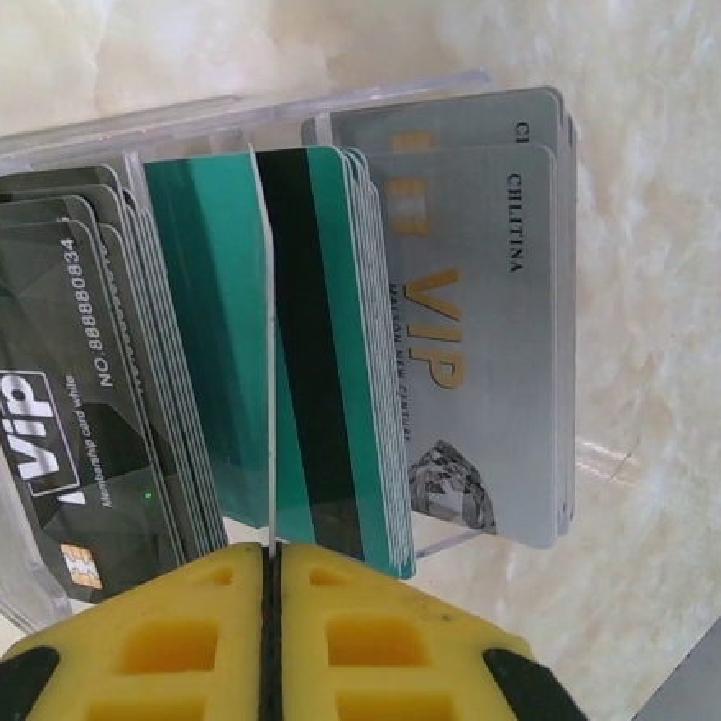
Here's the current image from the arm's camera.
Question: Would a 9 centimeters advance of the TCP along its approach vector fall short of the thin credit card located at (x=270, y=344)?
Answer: No.

